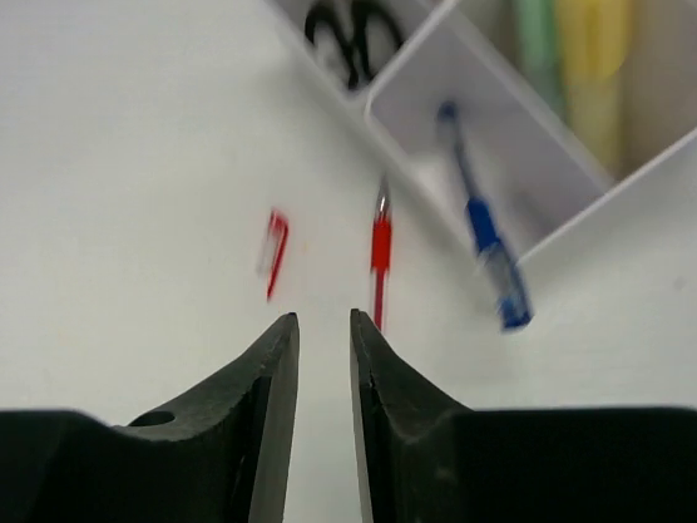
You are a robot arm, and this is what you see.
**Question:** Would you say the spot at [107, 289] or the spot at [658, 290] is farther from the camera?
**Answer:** The spot at [107, 289]

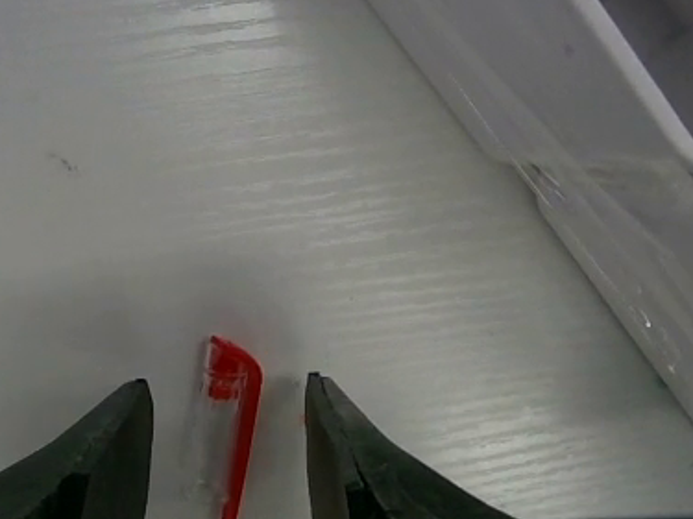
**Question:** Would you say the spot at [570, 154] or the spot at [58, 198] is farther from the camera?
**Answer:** The spot at [58, 198]

